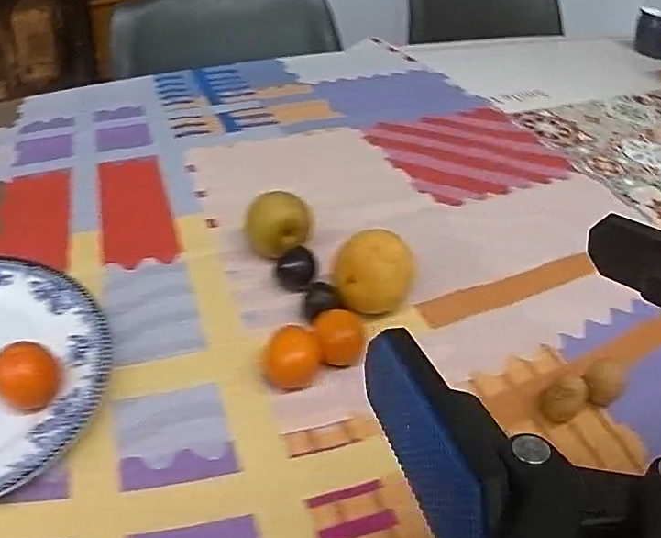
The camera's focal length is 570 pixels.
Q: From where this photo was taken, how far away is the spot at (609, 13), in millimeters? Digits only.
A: 1635
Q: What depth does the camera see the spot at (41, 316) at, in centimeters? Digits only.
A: 32.5
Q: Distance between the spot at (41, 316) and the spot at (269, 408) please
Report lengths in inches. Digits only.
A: 6.2
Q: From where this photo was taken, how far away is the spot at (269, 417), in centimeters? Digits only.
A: 29.4
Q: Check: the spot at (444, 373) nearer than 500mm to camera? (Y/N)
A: Y.
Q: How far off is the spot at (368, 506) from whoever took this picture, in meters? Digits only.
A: 0.256
